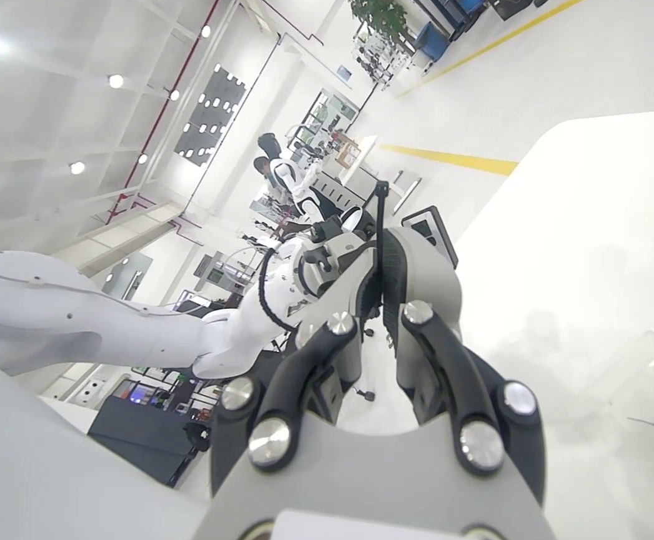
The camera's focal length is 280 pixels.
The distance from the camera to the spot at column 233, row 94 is 636.9cm.
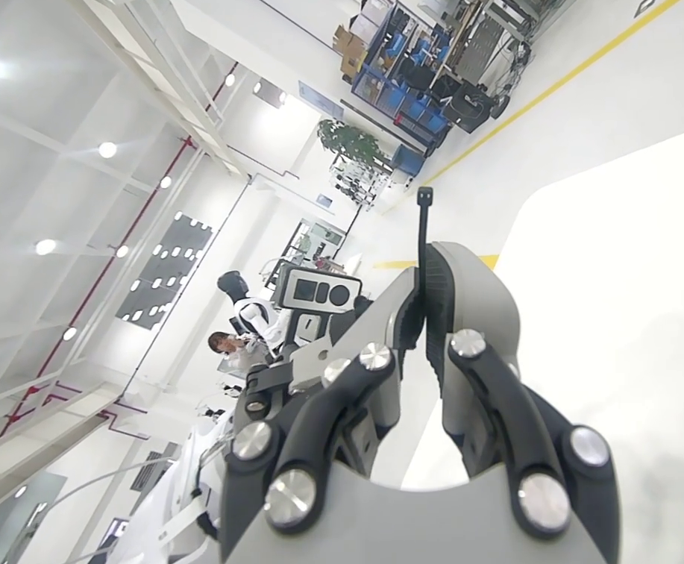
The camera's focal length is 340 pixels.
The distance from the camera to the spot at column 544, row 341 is 36.5cm.
